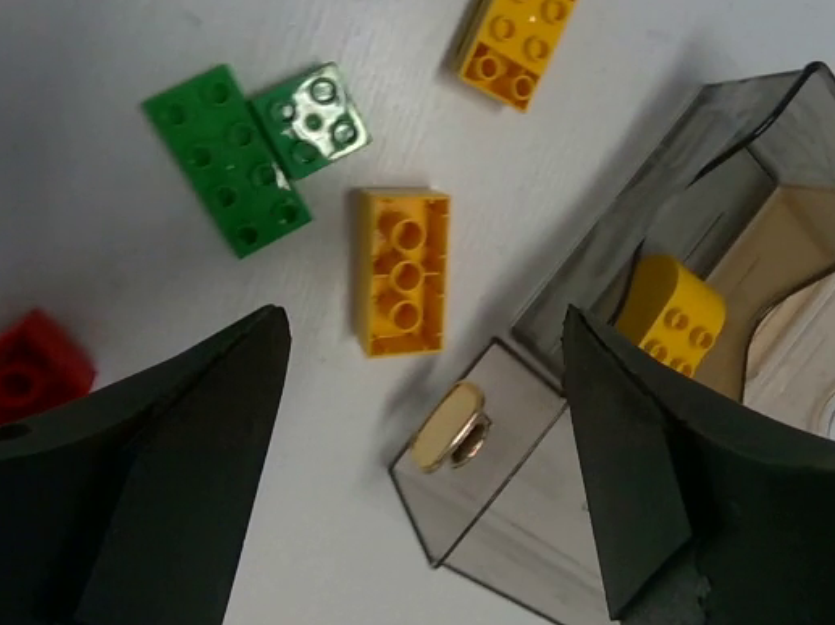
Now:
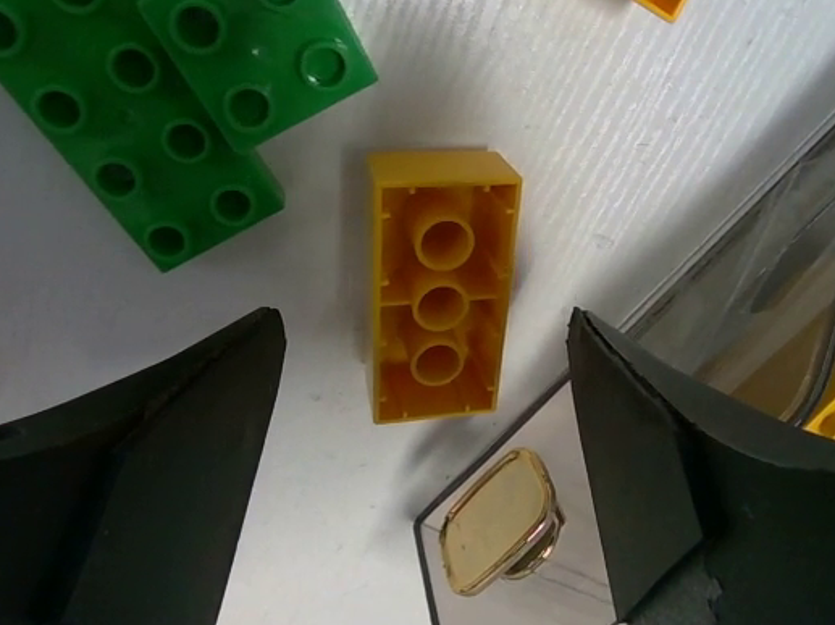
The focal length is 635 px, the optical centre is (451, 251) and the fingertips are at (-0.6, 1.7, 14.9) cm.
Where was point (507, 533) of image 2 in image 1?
[454, 427]
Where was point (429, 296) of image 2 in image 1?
[400, 270]
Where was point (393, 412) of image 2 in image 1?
[379, 349]
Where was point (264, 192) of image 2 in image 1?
[304, 207]
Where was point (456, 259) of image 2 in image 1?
[416, 245]
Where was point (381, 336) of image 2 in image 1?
[373, 296]
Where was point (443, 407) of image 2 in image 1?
[410, 347]
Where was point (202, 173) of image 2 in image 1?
[271, 194]
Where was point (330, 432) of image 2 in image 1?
[331, 386]
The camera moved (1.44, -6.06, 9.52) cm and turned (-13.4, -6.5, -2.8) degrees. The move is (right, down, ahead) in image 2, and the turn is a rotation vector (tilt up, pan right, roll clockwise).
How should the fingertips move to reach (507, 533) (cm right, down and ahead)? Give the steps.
Same point in image 1: (454, 427)
Lens distortion: small
Corrected for the turn = (454, 427) rotated by (13.4, 6.5, 2.8) degrees = (520, 276)
Shift in y = 276 - 533 = -257 px
Pixels from centre = 276 - 251 = 25 px
Depth = (focal length · move down - pixels from centre · move ahead) / shift = (635 · (-6.06) - 25 · 9.52) / (-257) = (-3848.1 - 238) / (-257) = -4086.1 / (-257) = 15.9 cm
Right of the camera = (x - centre x) · depth / focal length = (507 - 451) · 15.9 / 635 = 1.4 cm
Down from the camera = (y - centre y) · depth / focal length = (533 - 251) · 15.9 / 635 = 7.1 cm
From the fingertips = (right, down, depth) - fingertips = (1.4, 7.1, 15.9) - (-0.6, 1.7, 14.9) = (2.0, 5.4, 1.0) cm
Between the fingers? no
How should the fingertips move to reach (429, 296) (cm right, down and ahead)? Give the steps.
Same point in image 1: (400, 270)
Lens distortion: small
Corrected for the turn = (400, 270) rotated by (13.4, 6.5, 2.8) degrees = (475, 119)
Shift in y = 119 - 296 = -177 px
Pixels from centre = 119 - 251 = -132 px
Depth = (focal length · move down - pixels from centre · move ahead) / shift = (635 · (-6.06) - (-132) · 9.52) / (-177) = (-3848.1 - (-1256.64)) / (-177) = -2591.46 / (-177) = 14.6 cm
Right of the camera = (x - centre x) · depth / focal length = (429 - 451) · 14.6 / 635 = -0.5 cm
Down from the camera = (y - centre y) · depth / focal length = (296 - 251) · 14.6 / 635 = 1.0 cm
From the fingertips = (right, down, depth) - fingertips = (-0.5, 1.0, 14.6) - (-0.6, 1.7, 14.9) = (0.1, -0.7, -0.3) cm
Between the fingers? yes
